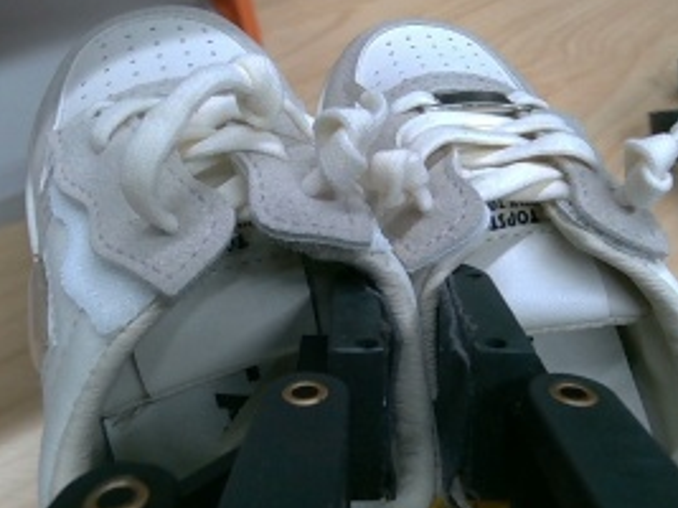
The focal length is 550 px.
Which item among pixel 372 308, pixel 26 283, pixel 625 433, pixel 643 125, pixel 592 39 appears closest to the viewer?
pixel 625 433

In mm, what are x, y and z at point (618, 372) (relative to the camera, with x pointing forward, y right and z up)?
(108, 56, -24)

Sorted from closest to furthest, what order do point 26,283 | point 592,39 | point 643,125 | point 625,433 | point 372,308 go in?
1. point 625,433
2. point 372,308
3. point 26,283
4. point 643,125
5. point 592,39

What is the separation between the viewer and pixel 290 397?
0.222ft

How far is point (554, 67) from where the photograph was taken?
0.977 ft

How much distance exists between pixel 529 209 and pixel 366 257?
3.7 cm

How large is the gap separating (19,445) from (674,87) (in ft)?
1.16

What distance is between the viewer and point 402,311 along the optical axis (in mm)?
90

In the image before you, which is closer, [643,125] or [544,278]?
[544,278]

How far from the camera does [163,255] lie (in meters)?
0.09

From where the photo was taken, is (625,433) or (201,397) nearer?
(625,433)

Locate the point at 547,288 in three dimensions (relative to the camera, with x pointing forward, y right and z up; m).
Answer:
(0.100, 0.038, -0.006)

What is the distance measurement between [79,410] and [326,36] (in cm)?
24.3

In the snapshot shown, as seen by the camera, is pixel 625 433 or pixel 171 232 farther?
pixel 171 232

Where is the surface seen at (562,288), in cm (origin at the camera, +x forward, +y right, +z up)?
(10.0, 4.1, -0.6)

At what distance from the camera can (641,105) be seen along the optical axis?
294 mm

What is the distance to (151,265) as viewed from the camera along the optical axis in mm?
84

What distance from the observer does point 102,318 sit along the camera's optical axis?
0.08 m

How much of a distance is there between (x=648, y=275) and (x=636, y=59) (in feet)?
0.89

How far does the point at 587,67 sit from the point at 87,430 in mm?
311

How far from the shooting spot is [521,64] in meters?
0.29

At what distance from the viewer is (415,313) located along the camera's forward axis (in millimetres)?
91
